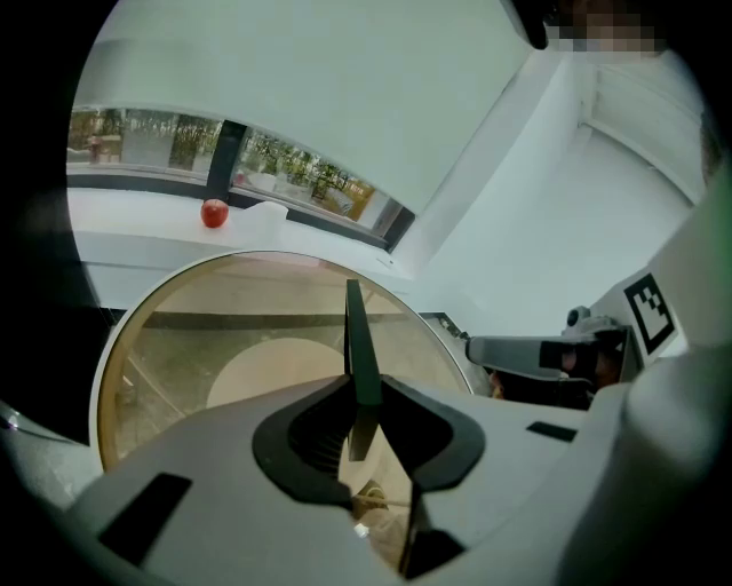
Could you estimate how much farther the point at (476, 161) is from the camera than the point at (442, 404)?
0.58 m
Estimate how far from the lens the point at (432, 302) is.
1.33 m
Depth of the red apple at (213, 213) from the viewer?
0.35 m
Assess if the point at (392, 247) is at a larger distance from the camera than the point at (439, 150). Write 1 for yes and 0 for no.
1
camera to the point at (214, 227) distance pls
0.37 m
